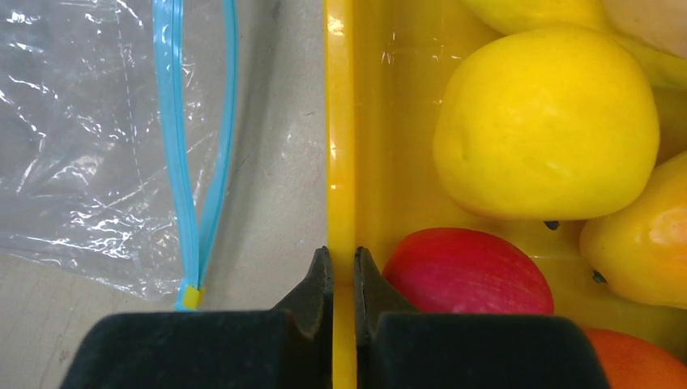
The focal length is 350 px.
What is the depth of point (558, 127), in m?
0.108
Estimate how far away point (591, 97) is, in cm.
10.7
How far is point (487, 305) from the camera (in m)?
0.123
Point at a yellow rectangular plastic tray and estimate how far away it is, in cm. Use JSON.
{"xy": [399, 42], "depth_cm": 17.6}
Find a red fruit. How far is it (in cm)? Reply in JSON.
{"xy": [456, 269], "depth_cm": 13.0}
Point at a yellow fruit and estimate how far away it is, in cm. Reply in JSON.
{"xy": [547, 134], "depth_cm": 10.9}
